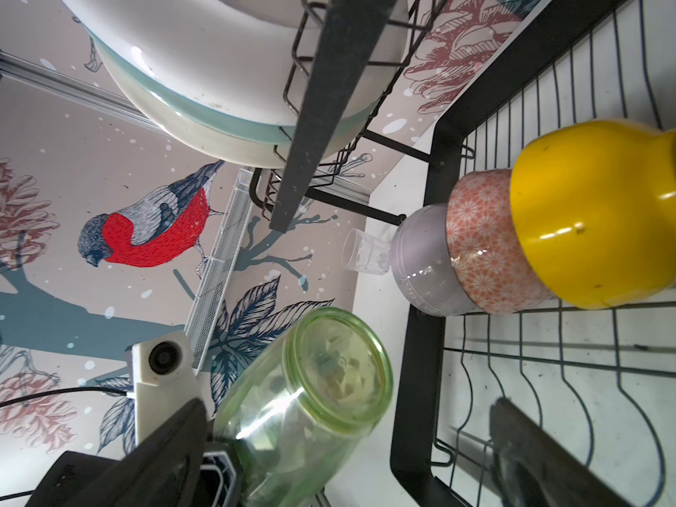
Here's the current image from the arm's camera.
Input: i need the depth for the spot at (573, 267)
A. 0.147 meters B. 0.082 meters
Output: A. 0.147 meters
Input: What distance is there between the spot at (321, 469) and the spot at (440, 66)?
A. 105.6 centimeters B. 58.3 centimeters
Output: B. 58.3 centimeters
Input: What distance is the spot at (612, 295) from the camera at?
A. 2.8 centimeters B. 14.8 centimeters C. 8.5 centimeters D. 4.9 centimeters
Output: B. 14.8 centimeters
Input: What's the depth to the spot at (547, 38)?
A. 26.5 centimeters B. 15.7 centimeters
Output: A. 26.5 centimeters
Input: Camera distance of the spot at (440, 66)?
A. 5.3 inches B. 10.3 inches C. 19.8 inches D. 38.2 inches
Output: C. 19.8 inches
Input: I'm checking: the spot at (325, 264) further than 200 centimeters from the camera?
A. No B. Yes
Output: A. No
